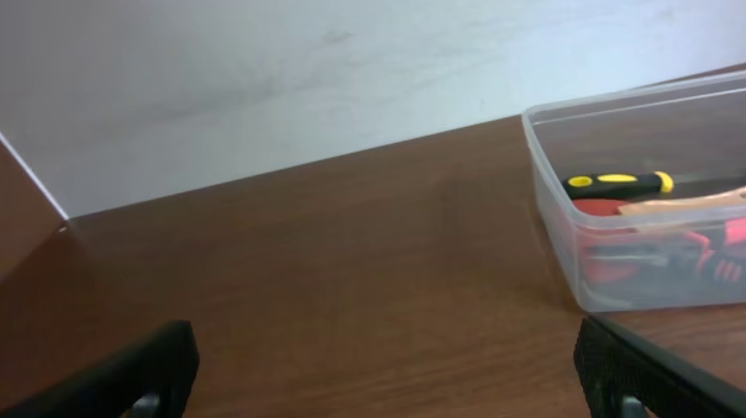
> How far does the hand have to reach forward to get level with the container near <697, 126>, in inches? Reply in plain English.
Counting only the direction the gripper points, the container near <697, 126> is ahead of the jaw tips by 12.0 in.
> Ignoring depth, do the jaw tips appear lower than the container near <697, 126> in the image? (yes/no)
Yes.
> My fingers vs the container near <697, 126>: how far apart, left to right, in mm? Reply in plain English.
Lining my fingers up with the container near <697, 126> takes a sideways move of 297 mm right.
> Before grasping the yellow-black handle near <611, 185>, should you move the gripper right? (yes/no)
yes
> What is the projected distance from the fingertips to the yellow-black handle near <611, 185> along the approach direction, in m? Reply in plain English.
The yellow-black handle near <611, 185> lies ahead of the gripper tips, along the gripper axis, by 0.281 m.
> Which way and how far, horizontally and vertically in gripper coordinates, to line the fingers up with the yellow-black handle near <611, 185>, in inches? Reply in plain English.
Aligning the claw with the yellow-black handle near <611, 185> in gripper coordinates takes 8.5 in right and 3.5 in down.
